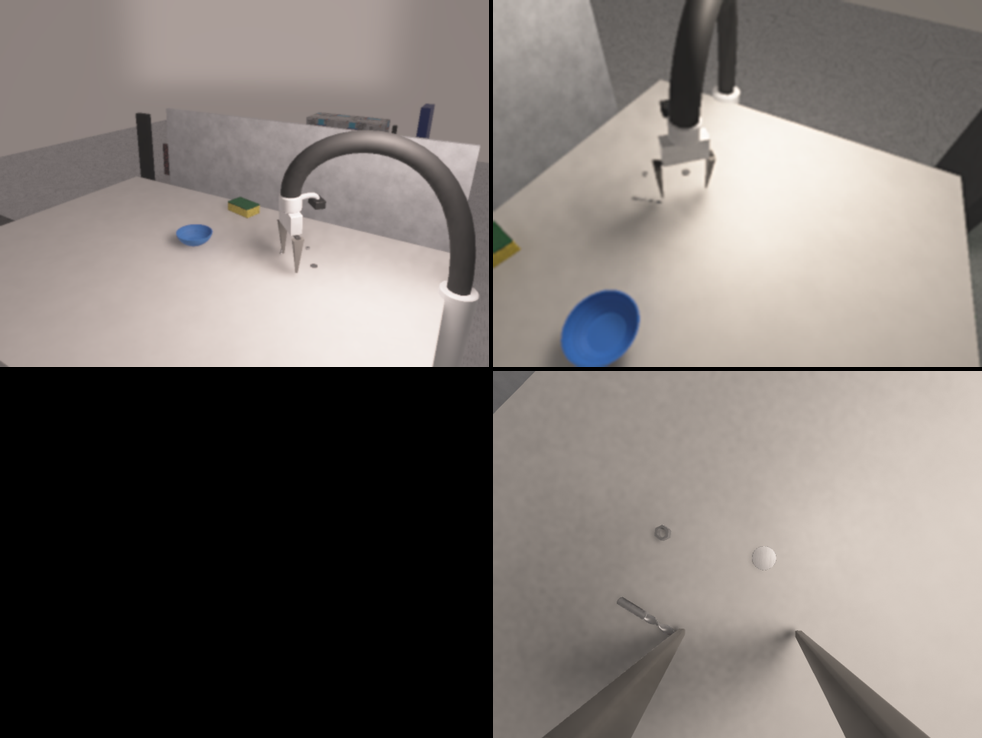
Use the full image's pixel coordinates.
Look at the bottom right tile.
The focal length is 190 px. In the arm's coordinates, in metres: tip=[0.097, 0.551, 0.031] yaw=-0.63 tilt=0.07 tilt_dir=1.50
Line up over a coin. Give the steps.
Coin: pixel (763, 558)
Where the gripper would land: (740, 629)
Offset right in the picture ≈ 0.021 m
Offset up in the picture ≈ 0.068 m
Picture right, in the arm's axes = (cos(yaw), sin(yaw)) = (cos(-0.63), sin(-0.63)) = (0.808, -0.589)
Picture up, in the arm's axes = (-sin(yaw), cos(yaw)) = (0.589, 0.808)
Move = offset right * picture right + offset up * picture up = 0.021 * (0.808, -0.589) + 0.068 * (0.589, 0.808) = (0.057, 0.043) m
Target = tip + move = (0.097, 0.551) + (0.057, 0.043) = (0.154, 0.594) m
Distance to move = sqrt(0.057^2 + 0.043^2) = 0.071 m
Already lined up (within 0.02 m)? 0.071 >= 0.02, so no
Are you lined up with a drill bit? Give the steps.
Drill bit: pixel (644, 615)
Where the gripper would land: (740, 629)
Offset right in the picture ≈ -0.090 m
Offset up in the picture ≈ 0.013 m
Picture right, in the arm's axes = (cos(yaw), sin(yaw)) = (cos(-0.63), sin(-0.63)) = (0.808, -0.589)
Picture up, in the arm's axes = (-sin(yaw), cos(yaw)) = (0.589, 0.808)
Move = offset right * picture right + offset up * picture up = -0.090 * (0.808, -0.589) + 0.013 * (0.589, 0.808) = (-0.065, 0.064) m
Target = tip + move = (0.097, 0.551) + (-0.065, 0.064) = (0.032, 0.615) m
Distance to move = sqrt((-0.065)^2 + 0.064^2) = 0.091 m
Lined up (within 0.02 m)? 0.091 >= 0.02, so no
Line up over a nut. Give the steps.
Nut: pixel (658, 533)
Where the gripper would land: (740, 629)
Offset right in the picture ≈ -0.079 m
Offset up in the picture ≈ 0.090 m
Picture right, in the arm's axes = (cos(yaw), sin(yaw)) = (cos(-0.63), sin(-0.63)) = (0.808, -0.589)
Picture up, in the arm's axes = (-sin(yaw), cos(yaw)) = (0.589, 0.808)
Move = offset right * picture right + offset up * picture up = -0.079 * (0.808, -0.589) + 0.090 * (0.589, 0.808) = (-0.011, 0.119) m
Target = tip + move = (0.097, 0.551) + (-0.011, 0.119) = (0.086, 0.670) m
Distance to move = sqrt((-0.011)^2 + 0.119^2) = 0.120 m
Already lined up (within 0.02 m)? 0.120 >= 0.02, so no
